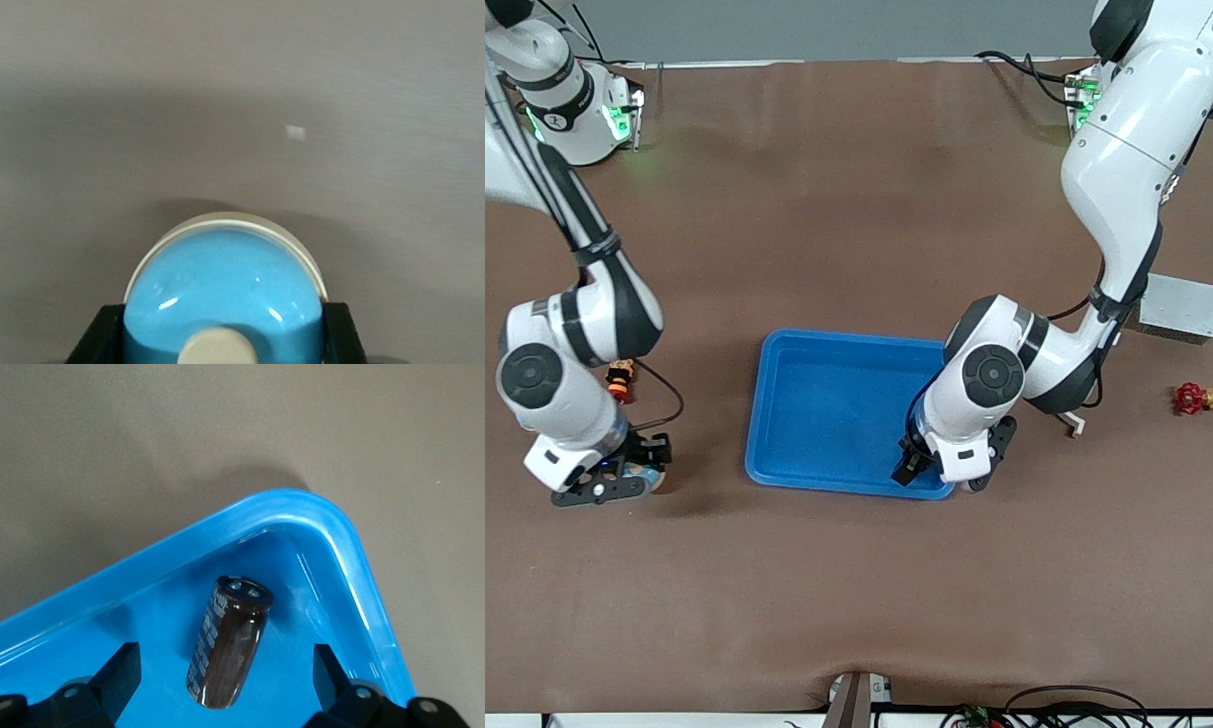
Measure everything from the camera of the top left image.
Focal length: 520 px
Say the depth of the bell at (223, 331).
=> Estimated at 12.7 cm.
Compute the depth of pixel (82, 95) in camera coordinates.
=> About 19.4 cm.
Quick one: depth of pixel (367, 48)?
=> Estimated at 18.6 cm.
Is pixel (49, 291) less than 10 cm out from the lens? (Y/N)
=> N
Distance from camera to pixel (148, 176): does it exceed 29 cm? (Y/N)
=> N
